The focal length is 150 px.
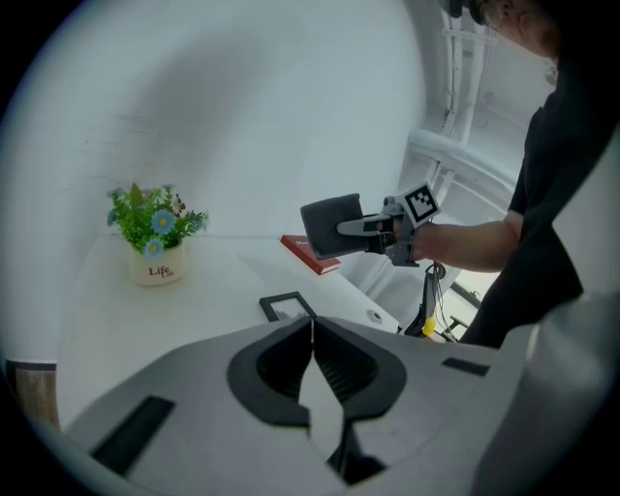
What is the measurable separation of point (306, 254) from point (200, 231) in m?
0.397

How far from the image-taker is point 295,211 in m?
0.668

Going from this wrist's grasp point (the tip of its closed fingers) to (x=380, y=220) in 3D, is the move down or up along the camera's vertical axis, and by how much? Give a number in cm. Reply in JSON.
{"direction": "up", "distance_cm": 10.2}

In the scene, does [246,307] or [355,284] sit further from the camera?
[355,284]

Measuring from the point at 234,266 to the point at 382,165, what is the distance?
1.228 meters

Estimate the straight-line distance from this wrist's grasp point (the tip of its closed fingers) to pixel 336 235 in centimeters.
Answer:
19.9

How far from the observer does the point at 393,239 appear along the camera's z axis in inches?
10.25

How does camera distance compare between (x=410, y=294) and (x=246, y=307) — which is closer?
(x=246, y=307)

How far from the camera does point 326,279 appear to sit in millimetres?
550

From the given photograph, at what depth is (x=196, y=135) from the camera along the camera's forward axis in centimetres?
26.2

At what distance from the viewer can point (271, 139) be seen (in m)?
0.406

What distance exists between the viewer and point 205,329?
0.654 ft

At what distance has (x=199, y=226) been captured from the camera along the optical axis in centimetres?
25.4

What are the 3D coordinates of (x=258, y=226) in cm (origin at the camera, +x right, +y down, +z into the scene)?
(-21.4, -8.6, 56.5)

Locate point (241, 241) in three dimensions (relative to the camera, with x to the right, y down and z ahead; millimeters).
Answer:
(-257, -21, 507)

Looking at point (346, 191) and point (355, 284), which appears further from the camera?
point (355, 284)

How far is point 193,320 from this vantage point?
200mm

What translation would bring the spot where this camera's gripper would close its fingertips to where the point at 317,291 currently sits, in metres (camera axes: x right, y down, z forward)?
(0.011, 0.087, 0.344)

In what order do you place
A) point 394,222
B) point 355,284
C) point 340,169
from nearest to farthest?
point 394,222
point 340,169
point 355,284

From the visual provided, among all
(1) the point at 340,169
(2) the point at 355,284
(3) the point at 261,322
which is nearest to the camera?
(3) the point at 261,322

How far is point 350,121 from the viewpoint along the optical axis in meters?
0.565

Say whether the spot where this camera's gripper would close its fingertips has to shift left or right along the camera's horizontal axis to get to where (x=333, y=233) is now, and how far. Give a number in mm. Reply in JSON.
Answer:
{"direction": "right", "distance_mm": 37}

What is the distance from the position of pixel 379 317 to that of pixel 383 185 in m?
1.202

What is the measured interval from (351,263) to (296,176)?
4.693 feet

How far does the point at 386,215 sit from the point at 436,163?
171.6cm

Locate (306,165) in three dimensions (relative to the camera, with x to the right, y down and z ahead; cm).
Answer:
(-2.0, -34.3, 56.0)

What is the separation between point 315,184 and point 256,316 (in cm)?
59.8
